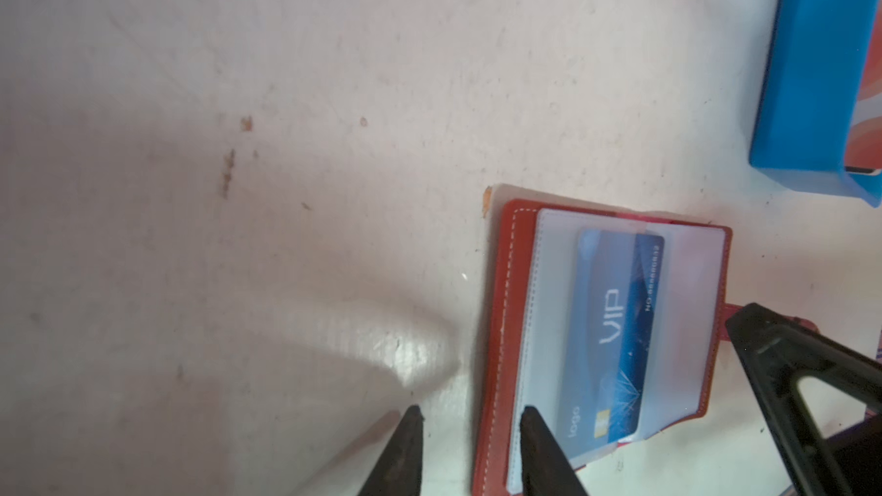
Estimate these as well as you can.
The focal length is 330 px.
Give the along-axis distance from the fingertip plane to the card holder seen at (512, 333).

around 0.022 m

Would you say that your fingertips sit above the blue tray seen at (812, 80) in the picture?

no

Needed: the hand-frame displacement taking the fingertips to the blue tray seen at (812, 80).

right: 0.181 m; up: 0.081 m; forward: 0.126 m

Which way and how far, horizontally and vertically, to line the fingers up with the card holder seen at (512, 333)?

right: 0.014 m; up: 0.014 m

